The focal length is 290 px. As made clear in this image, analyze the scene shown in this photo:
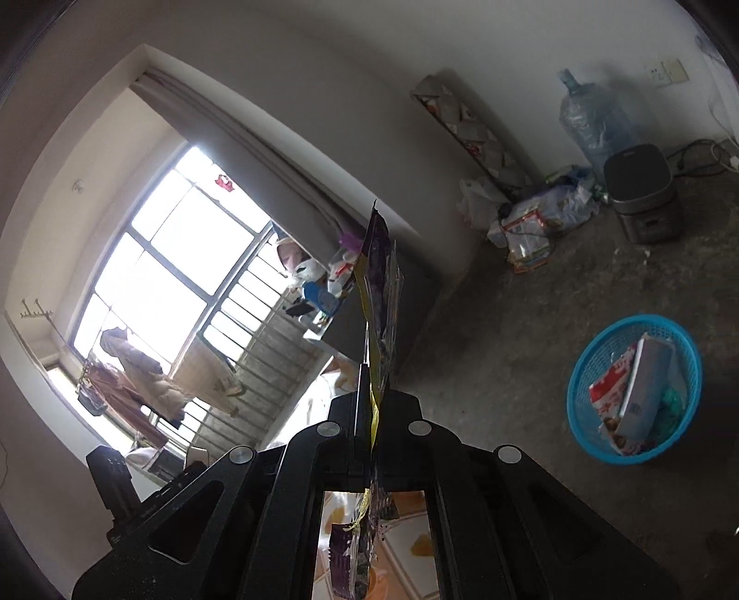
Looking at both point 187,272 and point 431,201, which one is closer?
point 431,201

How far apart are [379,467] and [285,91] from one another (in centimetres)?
147.5

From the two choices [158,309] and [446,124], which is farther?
[158,309]

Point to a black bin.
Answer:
(642, 198)

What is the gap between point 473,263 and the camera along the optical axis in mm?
1349

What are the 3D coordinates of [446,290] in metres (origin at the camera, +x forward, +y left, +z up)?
(1.411, -0.342, 0.073)

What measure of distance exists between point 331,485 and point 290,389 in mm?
2647

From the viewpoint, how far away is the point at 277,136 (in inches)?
44.91

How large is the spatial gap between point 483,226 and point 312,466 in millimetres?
1370

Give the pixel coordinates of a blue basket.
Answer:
[635,387]

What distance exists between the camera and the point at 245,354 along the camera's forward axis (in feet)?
7.63

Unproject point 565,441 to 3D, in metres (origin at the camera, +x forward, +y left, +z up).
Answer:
(0.495, -0.430, -0.315)

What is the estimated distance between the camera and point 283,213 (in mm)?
1392

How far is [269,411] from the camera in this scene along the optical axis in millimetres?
2398

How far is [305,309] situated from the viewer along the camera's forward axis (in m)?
2.01

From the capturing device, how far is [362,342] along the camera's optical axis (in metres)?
1.23

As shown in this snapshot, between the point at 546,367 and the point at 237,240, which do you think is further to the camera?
the point at 237,240

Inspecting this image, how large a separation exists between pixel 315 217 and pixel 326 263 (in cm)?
26.6

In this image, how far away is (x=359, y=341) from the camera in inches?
48.29
